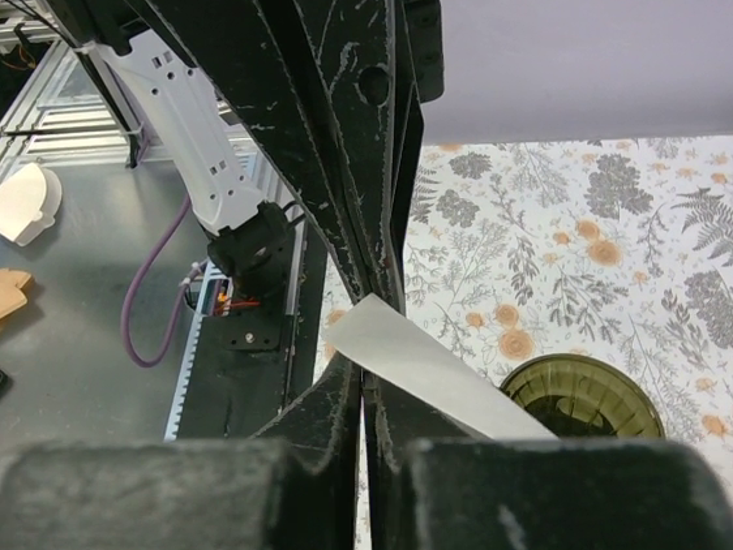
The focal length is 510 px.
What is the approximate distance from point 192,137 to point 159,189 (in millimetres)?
374

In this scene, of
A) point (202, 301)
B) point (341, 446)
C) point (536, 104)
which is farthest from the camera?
point (536, 104)

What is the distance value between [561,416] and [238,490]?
0.386 m

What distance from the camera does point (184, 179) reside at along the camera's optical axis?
497 mm

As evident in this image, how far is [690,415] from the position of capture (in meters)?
0.519

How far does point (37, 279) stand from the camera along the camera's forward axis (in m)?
0.705

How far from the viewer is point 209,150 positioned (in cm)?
47.2

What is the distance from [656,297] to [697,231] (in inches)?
5.05

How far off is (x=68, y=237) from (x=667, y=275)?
0.818 metres

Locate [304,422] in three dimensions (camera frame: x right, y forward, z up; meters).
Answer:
(-0.010, 0.086, -0.025)

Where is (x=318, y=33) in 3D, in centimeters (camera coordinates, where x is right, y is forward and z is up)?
(-1.0, 11.0, 5.1)

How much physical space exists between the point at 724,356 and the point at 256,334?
0.528m

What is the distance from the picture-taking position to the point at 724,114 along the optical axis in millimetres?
803

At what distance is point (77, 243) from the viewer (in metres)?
0.741

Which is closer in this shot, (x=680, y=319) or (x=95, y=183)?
(x=680, y=319)

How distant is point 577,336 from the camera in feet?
1.912

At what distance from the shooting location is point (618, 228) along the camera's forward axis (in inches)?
26.33

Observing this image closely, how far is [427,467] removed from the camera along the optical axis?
3.4 centimetres

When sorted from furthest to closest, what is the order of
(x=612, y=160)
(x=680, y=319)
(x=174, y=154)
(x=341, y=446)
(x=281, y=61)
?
(x=612, y=160)
(x=680, y=319)
(x=174, y=154)
(x=281, y=61)
(x=341, y=446)

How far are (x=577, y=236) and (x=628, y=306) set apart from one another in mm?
116

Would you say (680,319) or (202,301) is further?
(202,301)

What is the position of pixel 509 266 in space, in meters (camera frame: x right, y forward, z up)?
(0.182, 0.650, 0.011)

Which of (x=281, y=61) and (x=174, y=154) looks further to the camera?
(x=174, y=154)
